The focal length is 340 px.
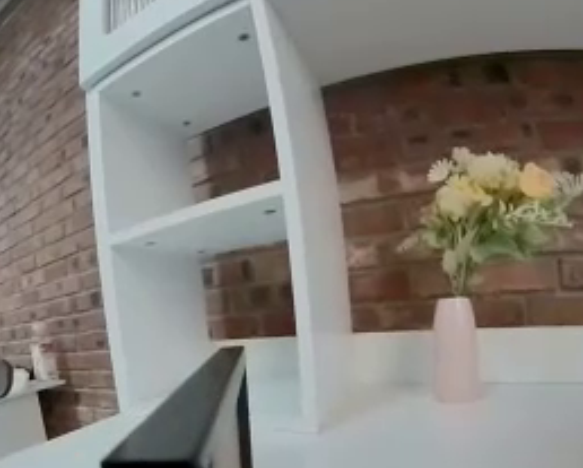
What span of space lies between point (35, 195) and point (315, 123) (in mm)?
988

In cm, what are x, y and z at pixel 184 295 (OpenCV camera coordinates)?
(-18.2, 9.8, 56.1)

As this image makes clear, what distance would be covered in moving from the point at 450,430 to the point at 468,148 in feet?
1.552

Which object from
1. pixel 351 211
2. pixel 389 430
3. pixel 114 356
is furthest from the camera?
pixel 351 211

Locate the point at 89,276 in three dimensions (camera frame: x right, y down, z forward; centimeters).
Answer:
(-55.7, 9.0, 85.2)

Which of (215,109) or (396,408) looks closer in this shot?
(396,408)

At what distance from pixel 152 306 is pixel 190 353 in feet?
0.394

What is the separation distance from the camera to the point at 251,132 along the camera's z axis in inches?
28.75

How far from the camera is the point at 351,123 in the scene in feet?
2.176

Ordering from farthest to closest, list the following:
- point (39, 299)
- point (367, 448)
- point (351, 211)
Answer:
point (39, 299), point (351, 211), point (367, 448)

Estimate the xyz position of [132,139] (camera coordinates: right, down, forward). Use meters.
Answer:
(-0.240, -0.162, 0.524)

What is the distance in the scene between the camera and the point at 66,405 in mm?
840

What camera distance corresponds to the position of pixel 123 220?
465 mm

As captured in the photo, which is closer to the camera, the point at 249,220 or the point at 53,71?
the point at 249,220

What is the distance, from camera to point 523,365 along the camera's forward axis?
434 mm

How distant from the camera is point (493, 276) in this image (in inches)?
21.51

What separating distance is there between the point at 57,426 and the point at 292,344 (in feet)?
3.121

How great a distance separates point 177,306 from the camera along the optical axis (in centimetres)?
53.6

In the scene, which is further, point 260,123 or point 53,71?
point 53,71

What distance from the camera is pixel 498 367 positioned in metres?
0.445

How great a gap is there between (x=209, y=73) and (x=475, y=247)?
418 millimetres

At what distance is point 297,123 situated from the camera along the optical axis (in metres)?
0.399

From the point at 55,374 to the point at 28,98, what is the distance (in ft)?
3.303
